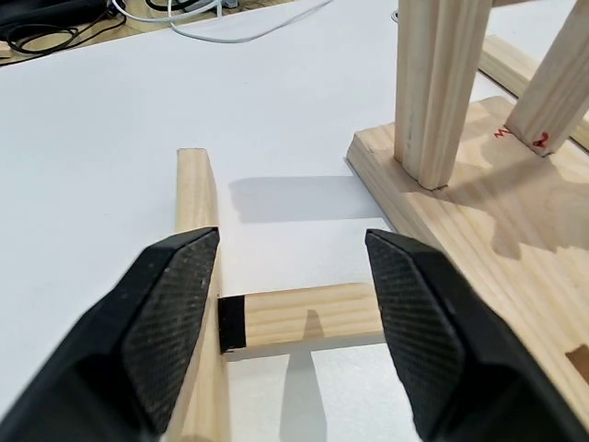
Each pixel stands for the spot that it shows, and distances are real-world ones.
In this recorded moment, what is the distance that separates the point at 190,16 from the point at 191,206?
370mm

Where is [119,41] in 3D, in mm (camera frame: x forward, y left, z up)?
(354, 220, 236)

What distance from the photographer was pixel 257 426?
0.13 m

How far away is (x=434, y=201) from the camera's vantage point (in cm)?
17.4

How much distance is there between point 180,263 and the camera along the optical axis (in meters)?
0.07

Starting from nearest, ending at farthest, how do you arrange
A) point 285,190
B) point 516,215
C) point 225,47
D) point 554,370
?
point 554,370 < point 516,215 < point 285,190 < point 225,47

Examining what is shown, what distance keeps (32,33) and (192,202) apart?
44.5 centimetres

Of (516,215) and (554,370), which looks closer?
(554,370)

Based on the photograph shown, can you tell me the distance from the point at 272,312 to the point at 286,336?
0.55 inches

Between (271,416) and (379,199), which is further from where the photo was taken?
(379,199)

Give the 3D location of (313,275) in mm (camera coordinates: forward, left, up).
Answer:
(174, -13, -30)

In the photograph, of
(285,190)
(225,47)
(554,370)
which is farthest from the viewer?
(225,47)

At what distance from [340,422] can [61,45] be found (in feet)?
1.72

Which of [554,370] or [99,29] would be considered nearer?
[554,370]

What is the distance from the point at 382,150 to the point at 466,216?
0.07m

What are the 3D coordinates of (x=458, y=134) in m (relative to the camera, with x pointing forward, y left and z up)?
(0.151, -0.090, 0.050)

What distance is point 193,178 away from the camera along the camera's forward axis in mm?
183

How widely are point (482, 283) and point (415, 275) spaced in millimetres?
108

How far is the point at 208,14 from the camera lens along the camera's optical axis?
401mm

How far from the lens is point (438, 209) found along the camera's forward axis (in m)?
0.17

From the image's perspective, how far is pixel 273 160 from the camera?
23.3 cm

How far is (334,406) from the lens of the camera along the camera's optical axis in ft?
0.45

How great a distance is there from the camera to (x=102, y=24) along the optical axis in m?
0.39
